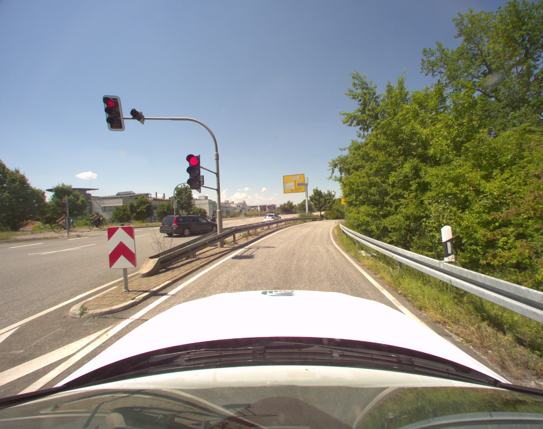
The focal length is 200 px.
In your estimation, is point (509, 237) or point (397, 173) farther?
point (397, 173)

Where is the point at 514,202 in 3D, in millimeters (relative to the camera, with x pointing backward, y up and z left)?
(-4037, 222, -4747)

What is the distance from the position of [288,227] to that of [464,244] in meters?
17.5

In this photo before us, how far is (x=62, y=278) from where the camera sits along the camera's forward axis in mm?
4933

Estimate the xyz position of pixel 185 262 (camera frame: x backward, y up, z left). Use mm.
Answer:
(-6088, -1444, 2693)

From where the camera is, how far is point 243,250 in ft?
28.1

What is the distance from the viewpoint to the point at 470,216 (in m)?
5.09

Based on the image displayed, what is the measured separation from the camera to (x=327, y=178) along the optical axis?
13.7 meters

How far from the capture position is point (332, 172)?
44.1ft

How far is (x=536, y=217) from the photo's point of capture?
3936 mm

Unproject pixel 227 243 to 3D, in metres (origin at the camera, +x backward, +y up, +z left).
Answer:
(-9.59, -1.42, 2.27)

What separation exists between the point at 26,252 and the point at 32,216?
25.6 m

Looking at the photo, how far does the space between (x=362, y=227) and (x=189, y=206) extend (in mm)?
39569

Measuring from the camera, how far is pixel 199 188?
6894 mm

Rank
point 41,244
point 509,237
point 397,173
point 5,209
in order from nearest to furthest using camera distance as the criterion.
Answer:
point 509,237 < point 397,173 < point 41,244 < point 5,209

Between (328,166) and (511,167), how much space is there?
8410 mm

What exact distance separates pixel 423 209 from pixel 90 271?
10.1 m

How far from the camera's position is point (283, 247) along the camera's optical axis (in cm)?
925

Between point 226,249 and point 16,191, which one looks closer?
point 226,249

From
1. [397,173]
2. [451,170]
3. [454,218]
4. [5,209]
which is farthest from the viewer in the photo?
[5,209]

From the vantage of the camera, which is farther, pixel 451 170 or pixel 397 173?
pixel 397 173

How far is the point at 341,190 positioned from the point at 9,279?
14.1 meters

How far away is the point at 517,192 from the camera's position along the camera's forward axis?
413 centimetres
